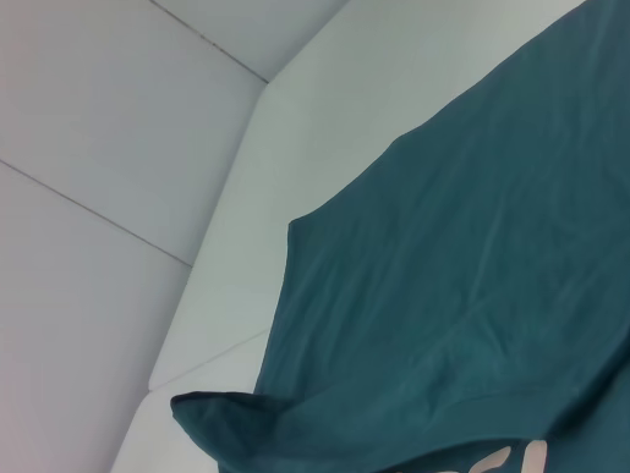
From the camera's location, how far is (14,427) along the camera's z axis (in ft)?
2.915

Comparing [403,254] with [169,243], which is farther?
[169,243]

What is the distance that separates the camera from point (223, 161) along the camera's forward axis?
1.210m

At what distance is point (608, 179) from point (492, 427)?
155mm

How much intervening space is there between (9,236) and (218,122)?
396 millimetres

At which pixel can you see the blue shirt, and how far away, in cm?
[488,301], 45.6 cm

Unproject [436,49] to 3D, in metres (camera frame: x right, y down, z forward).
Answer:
(0.121, -0.187, 0.742)

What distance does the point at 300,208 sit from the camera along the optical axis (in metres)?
0.833

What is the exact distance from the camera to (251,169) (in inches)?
43.62

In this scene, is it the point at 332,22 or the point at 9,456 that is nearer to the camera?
the point at 9,456

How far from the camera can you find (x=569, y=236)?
425mm

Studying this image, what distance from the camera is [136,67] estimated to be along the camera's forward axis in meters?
1.156

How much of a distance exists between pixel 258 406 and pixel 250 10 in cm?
75.7

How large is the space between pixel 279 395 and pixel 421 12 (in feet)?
1.520

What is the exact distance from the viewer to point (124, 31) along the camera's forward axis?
115.5 cm

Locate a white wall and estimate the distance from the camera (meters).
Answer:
(61,116), 1.063 meters

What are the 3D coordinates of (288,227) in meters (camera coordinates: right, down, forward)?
(-0.030, -0.010, 0.832)

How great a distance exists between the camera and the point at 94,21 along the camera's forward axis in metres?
1.130

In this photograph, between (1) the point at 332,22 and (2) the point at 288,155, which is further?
(1) the point at 332,22
